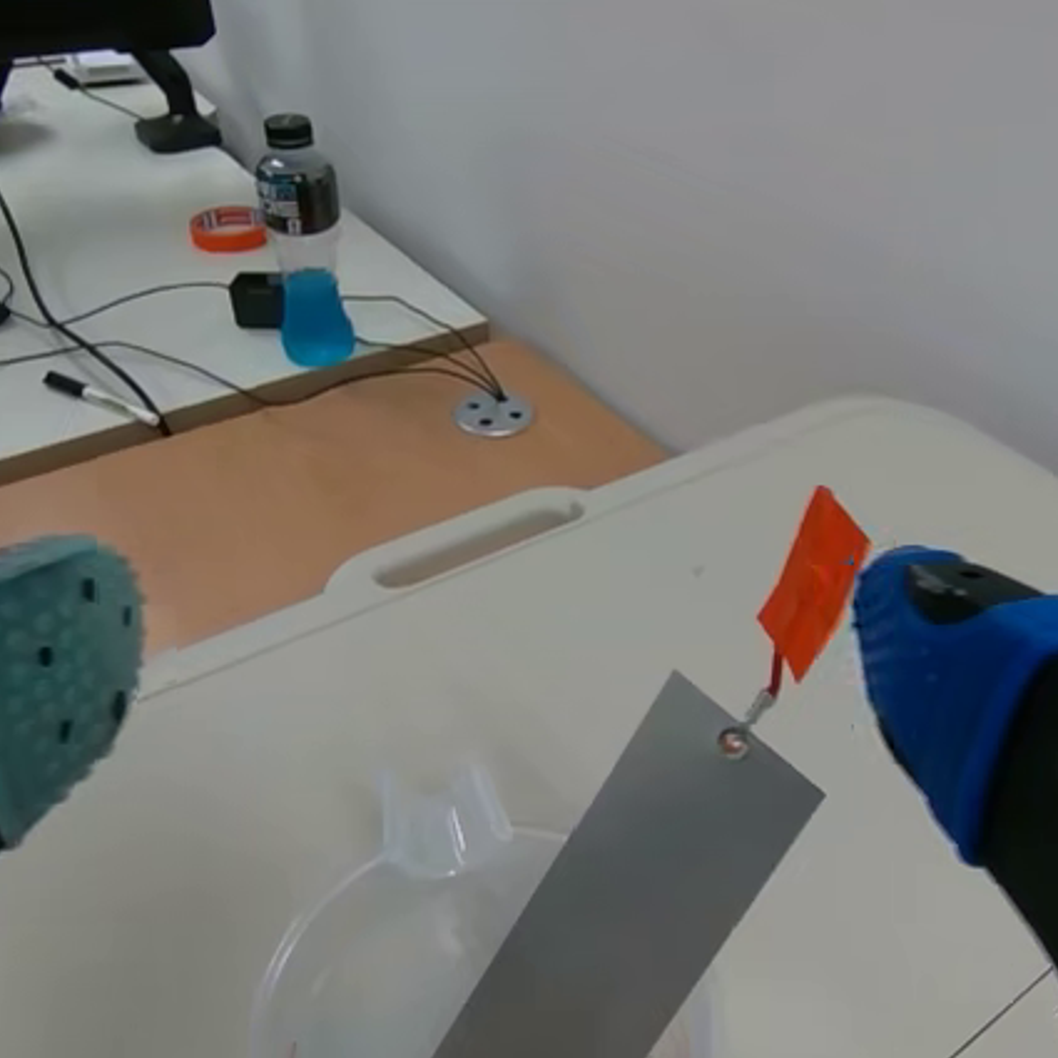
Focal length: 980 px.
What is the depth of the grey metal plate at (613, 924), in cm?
22.6
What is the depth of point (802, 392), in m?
0.725
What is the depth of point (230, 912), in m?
0.301
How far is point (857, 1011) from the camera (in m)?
0.289
